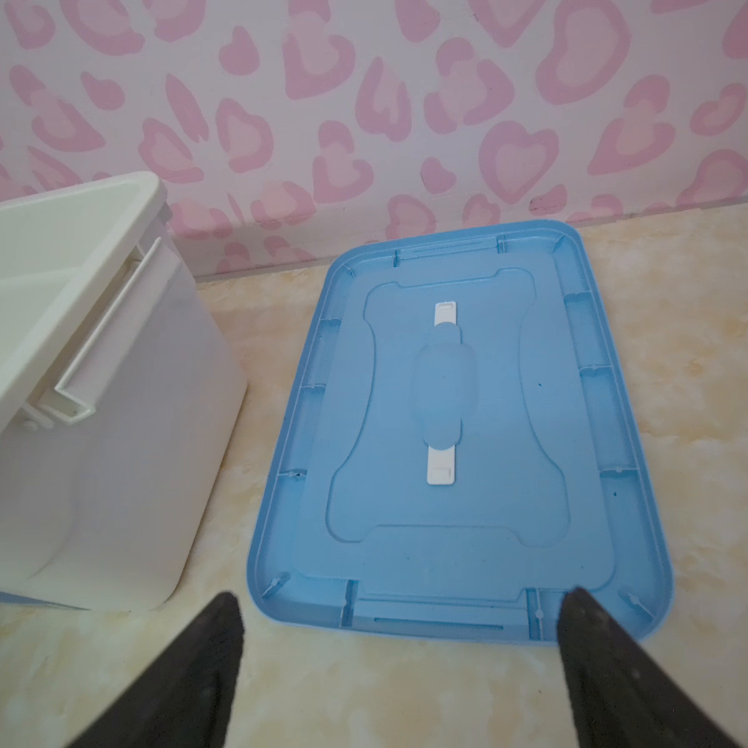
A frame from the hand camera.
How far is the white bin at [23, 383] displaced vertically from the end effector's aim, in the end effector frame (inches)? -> 0.4 inches up
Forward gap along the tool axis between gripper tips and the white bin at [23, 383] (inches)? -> Approx. 3.5 inches
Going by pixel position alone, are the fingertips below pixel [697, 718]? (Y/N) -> N
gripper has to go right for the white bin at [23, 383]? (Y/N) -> N
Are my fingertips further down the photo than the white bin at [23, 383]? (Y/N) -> Y
